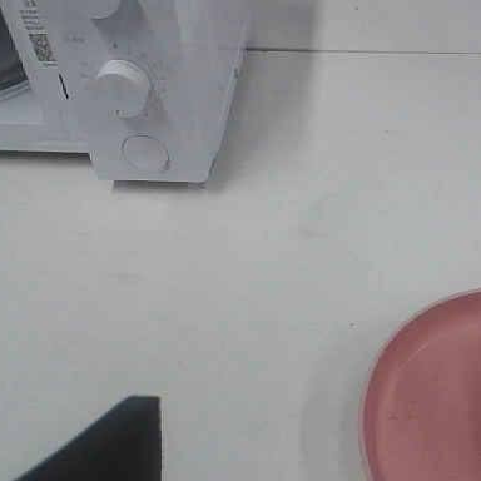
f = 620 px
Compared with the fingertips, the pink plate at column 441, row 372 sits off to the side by 7.8 cm right.
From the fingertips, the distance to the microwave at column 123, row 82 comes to 38.4 cm.
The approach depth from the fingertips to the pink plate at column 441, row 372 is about 25.3 cm.
